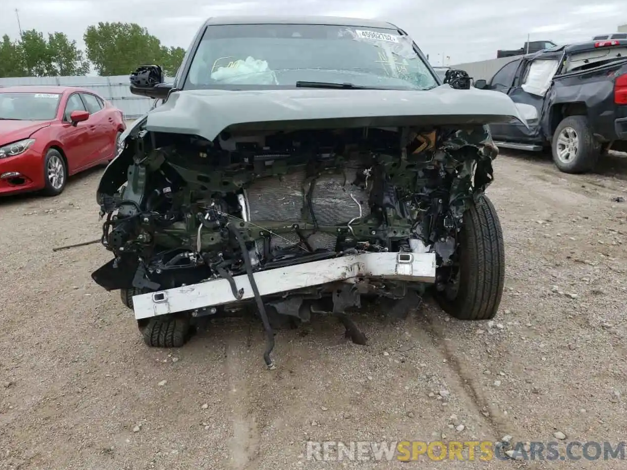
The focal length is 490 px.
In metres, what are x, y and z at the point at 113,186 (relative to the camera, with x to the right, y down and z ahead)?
(-1.06, -0.26, 2.61)

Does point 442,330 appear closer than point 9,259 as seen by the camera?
Yes

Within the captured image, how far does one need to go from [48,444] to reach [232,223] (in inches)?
52.1

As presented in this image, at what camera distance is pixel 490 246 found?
291 centimetres

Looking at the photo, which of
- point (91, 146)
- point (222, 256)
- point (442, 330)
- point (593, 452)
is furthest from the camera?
point (91, 146)

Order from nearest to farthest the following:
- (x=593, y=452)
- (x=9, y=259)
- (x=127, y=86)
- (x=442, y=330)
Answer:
(x=593, y=452), (x=442, y=330), (x=9, y=259), (x=127, y=86)

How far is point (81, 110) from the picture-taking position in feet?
25.0

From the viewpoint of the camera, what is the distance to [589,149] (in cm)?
659

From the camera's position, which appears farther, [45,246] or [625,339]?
[45,246]

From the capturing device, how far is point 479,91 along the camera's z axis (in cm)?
257

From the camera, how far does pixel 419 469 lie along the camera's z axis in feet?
6.72

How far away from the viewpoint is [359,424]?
2308 mm

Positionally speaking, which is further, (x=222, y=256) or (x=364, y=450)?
(x=222, y=256)

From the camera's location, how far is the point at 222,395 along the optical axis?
2.56 metres

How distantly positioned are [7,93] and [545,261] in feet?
24.7

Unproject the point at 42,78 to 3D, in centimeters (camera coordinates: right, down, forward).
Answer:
(-1392, -806, 2522)

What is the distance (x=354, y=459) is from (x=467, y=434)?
544 millimetres

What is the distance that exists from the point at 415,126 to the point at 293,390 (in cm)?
151

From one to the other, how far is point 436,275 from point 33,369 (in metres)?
2.44

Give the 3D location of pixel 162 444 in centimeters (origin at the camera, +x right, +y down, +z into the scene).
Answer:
(-69, 95, 224)

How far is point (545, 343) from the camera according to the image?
2.91m

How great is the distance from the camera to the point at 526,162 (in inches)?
323

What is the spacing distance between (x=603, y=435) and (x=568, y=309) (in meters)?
1.25
